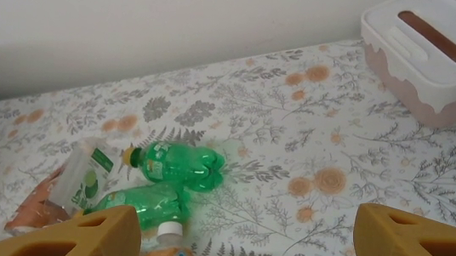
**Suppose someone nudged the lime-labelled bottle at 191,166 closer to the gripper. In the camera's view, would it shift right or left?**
Right.

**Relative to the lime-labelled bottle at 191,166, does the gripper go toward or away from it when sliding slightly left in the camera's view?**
Toward.

